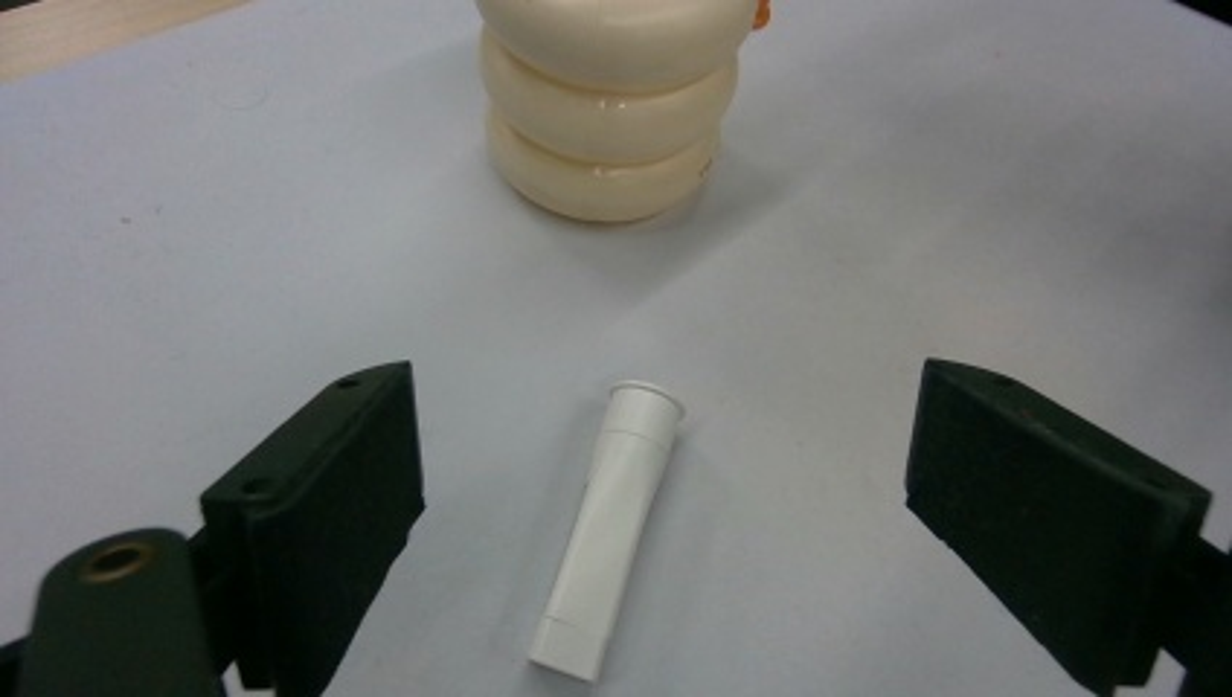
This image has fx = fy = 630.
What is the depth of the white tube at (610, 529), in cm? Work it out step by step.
Physical size ≈ 2.0 cm
Opposite edges: (576, 519), (640, 539)
Size in pixels = √((640 - 576)² + (539 - 519)²) = 67 px
Depth = focal length · physical size / size in pixels = 630 · 2.0 / 67 = 18.8 cm
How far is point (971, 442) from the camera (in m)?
0.082
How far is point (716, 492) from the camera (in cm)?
21.9
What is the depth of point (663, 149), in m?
0.242
